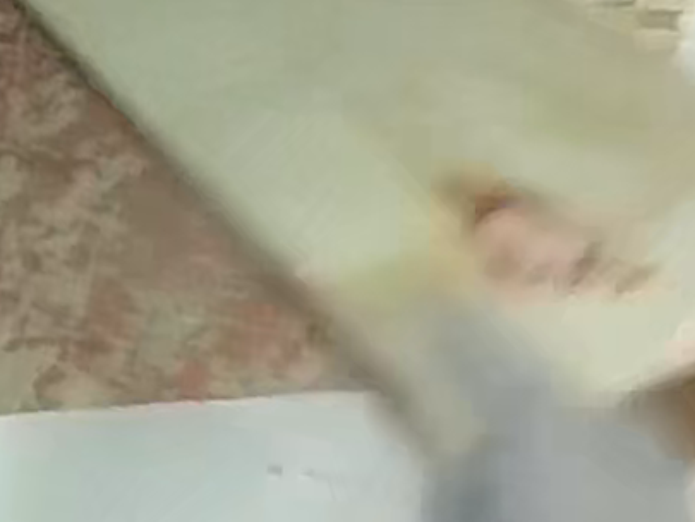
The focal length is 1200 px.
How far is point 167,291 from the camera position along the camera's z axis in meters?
0.68

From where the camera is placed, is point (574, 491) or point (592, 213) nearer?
point (574, 491)

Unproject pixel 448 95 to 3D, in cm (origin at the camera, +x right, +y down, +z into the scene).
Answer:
(4.7, -7.7, 57.0)

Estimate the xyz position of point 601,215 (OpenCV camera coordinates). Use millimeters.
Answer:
(103, -18, 500)

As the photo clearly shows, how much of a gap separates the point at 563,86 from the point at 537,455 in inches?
9.54

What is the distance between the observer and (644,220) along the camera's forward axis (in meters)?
0.49

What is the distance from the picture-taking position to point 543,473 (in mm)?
370

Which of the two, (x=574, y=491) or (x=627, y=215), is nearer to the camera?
(x=574, y=491)

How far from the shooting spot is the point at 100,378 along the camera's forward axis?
0.65m

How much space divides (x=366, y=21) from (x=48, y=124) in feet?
0.78

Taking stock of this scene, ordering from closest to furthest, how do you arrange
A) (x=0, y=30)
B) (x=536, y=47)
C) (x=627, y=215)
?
(x=627, y=215) < (x=536, y=47) < (x=0, y=30)

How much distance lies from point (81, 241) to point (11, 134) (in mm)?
103

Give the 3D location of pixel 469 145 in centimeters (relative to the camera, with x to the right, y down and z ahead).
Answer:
(5.3, -5.1, 53.5)

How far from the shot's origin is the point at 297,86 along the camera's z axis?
1.933 ft

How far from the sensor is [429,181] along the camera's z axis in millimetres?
512

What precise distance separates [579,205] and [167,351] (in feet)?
0.85

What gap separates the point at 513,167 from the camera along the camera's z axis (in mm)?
524

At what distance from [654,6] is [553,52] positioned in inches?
6.55

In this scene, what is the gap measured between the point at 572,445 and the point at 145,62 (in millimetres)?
331

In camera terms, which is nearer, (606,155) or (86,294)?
(606,155)

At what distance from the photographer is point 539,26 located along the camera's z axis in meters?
0.62

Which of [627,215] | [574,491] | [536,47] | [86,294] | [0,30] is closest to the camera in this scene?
[574,491]

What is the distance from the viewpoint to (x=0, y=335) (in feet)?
2.19
